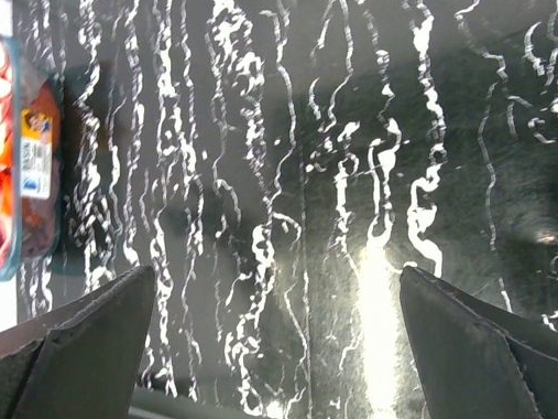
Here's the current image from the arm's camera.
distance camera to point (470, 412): 3.7 inches
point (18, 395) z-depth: 2.8 inches
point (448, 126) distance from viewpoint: 14.2 inches
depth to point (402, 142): 15.0 inches
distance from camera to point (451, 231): 14.0 inches
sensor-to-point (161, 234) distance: 21.5 inches
